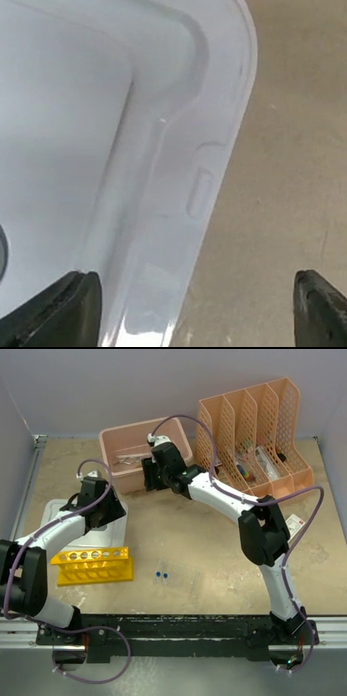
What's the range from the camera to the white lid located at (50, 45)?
18.1 centimeters.
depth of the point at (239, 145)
20.8 centimeters.
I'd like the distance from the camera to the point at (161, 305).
19.8 centimeters.
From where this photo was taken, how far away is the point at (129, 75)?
19.2 centimeters.
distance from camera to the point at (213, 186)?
20.3 centimeters.
